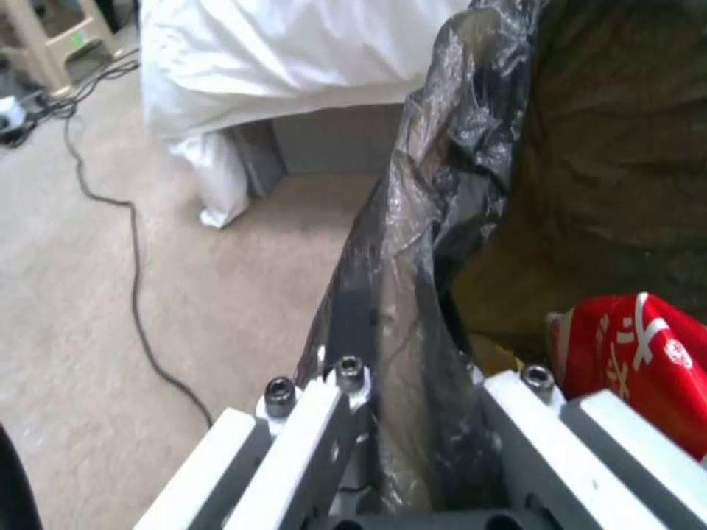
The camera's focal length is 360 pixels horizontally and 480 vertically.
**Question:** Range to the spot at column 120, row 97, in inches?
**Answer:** Somewhere near 56.4 inches.

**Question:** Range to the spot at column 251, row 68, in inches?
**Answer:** Somewhere near 26.2 inches.

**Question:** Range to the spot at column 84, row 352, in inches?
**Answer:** Somewhere near 29.4 inches.

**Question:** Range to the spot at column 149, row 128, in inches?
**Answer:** Somewhere near 31.8 inches.

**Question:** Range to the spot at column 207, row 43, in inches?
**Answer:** Somewhere near 26.2 inches.

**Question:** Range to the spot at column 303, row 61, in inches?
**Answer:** Somewhere near 24.9 inches.

